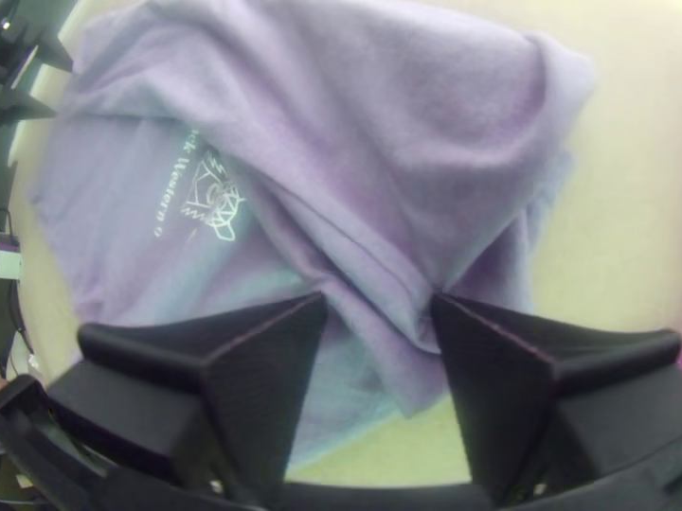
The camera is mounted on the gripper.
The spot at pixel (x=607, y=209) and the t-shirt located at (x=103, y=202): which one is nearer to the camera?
spot at pixel (x=607, y=209)

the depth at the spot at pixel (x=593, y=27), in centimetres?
9.7

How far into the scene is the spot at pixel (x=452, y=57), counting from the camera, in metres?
0.108

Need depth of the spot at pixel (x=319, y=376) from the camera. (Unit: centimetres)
13.1

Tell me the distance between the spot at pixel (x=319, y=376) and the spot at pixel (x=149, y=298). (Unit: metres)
0.116

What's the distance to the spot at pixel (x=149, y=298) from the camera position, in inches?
6.8

